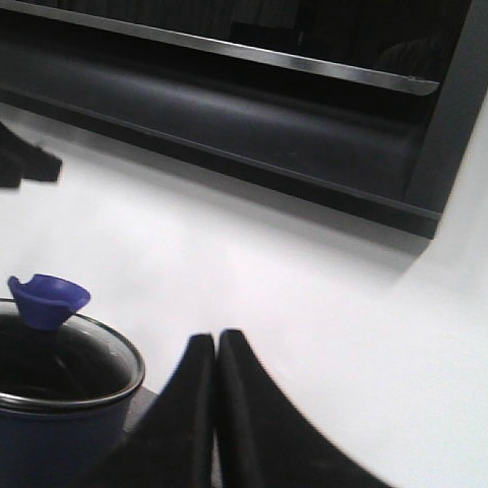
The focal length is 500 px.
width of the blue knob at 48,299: 5.1 centimetres
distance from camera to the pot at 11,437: 31.0 centimetres
